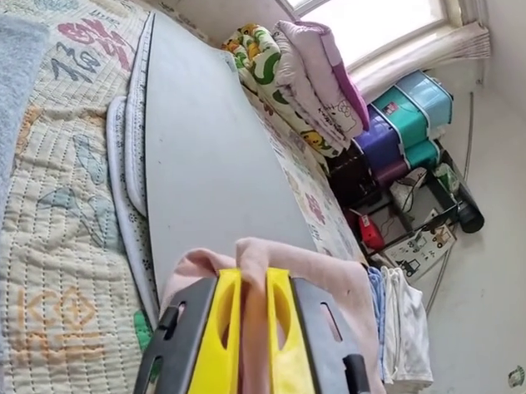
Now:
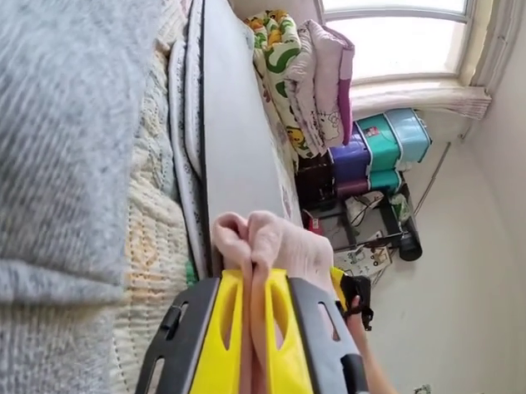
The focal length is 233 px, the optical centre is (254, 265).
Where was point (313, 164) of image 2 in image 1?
[343, 161]
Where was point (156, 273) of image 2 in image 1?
[92, 330]
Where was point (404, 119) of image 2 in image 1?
[417, 84]
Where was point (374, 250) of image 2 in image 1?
[434, 231]
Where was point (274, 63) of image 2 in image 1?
[261, 76]
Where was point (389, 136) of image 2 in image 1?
[410, 107]
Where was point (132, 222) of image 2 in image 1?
[64, 288]
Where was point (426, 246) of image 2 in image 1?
[485, 212]
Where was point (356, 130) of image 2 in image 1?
[375, 112]
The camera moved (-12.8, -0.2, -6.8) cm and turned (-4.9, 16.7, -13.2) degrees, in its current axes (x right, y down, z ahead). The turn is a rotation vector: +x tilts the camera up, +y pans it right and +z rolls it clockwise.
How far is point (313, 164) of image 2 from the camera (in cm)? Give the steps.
Match in image 1: (343, 161)
Lens distortion: too large to triangulate
Estimated depth ~ 237.2 cm
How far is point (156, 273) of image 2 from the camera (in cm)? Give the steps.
Match in image 1: (92, 330)
Lens distortion: too large to triangulate
Estimated depth ~ 21.2 cm
